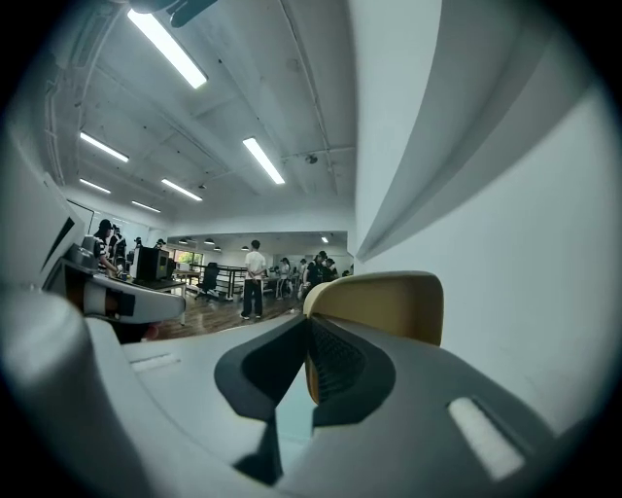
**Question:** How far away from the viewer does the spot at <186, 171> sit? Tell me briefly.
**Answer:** Roughly 10ft.

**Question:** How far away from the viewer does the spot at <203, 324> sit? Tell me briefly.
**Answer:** Roughly 7ft.

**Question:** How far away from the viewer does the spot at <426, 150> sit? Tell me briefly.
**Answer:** Roughly 1ft.

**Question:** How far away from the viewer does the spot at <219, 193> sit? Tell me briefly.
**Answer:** Roughly 14ft.

